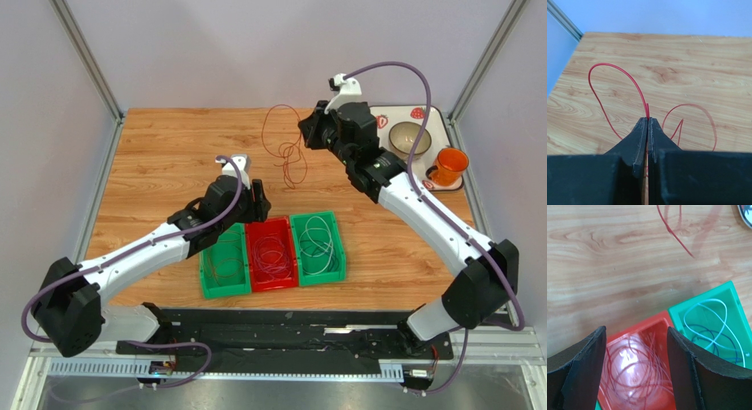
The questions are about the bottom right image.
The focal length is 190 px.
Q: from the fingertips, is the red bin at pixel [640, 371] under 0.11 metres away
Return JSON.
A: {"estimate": false}
